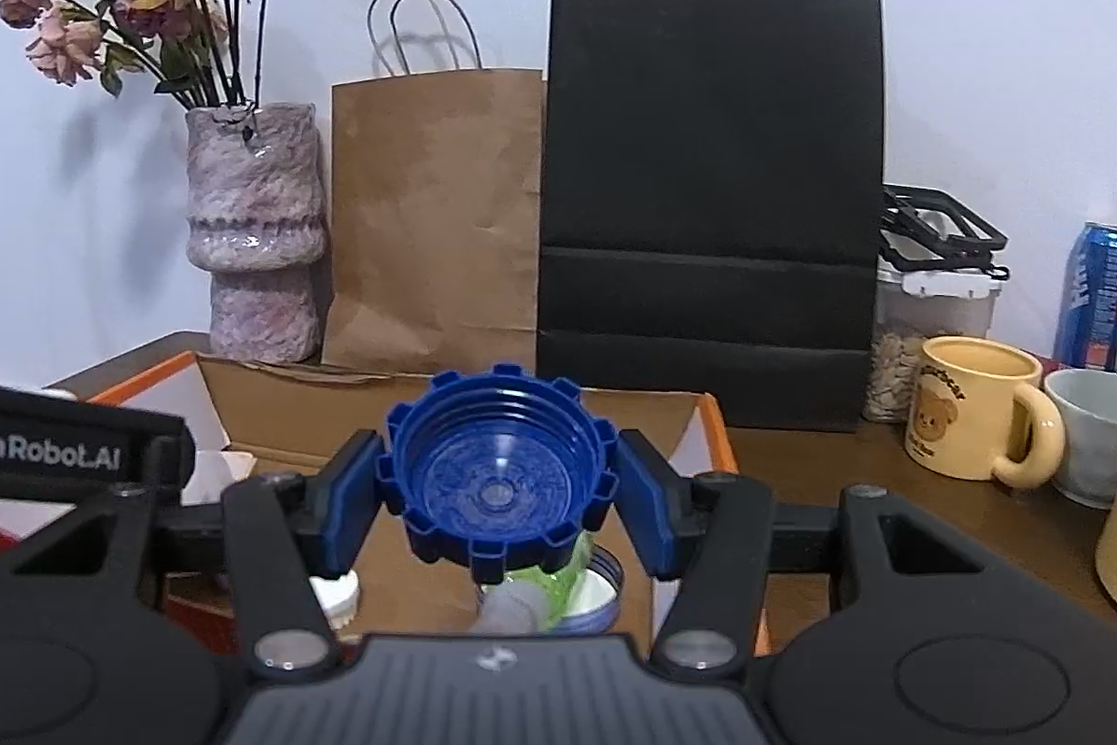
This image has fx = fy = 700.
Between the yellow bear mug and the blue ridged cap, the one that comes first in depth is the blue ridged cap.
The blue ridged cap is approximately 4.7 centimetres in width.
